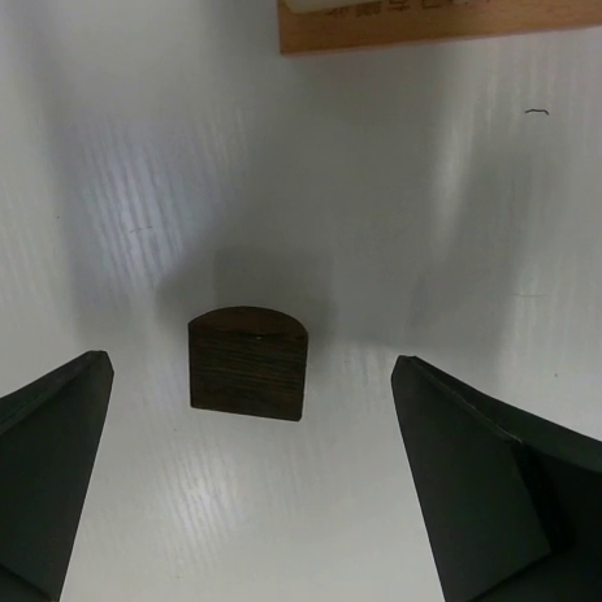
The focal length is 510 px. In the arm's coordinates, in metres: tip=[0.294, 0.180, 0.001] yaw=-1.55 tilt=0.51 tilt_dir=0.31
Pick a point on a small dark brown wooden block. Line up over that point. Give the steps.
Small dark brown wooden block: at (247, 364)
Spot straight below the gripper: (247, 367)
Offset right in the image: about 0.000 m
Offset up in the image: about 0.001 m
Image right, in the arm's axes = (cos(yaw), sin(yaw)) = (cos(-1.55), sin(-1.55)) = (0.021, -1.000)
Image up, in the arm's axes = (-sin(yaw), cos(yaw)) = (1.000, 0.021)
Move = offset right * image right + offset up * image up = 0.000 * (0.021, -1.000) + 0.001 * (1.000, 0.021) = (0.001, 0.000) m
Goal = tip + move = (0.294, 0.180) + (0.001, 0.000) = (0.295, 0.180) m
Length of the move = sqrt(0.001^2 + 0.000^2) = 0.001 m
Lined up before the move (within 0.02 m)? 0.001 < 0.02, so yes
